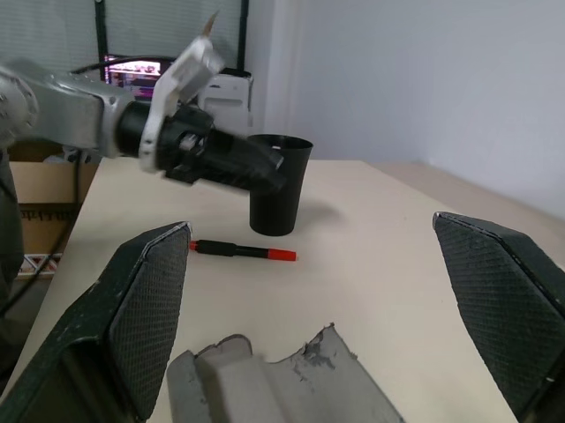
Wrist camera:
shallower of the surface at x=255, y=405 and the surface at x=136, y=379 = surface at x=136, y=379
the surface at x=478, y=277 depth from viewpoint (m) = 0.08
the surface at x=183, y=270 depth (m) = 0.10
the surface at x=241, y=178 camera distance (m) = 0.31
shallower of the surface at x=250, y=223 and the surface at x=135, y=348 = surface at x=135, y=348
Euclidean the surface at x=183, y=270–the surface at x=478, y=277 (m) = 0.07
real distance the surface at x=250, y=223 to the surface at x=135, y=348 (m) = 0.40
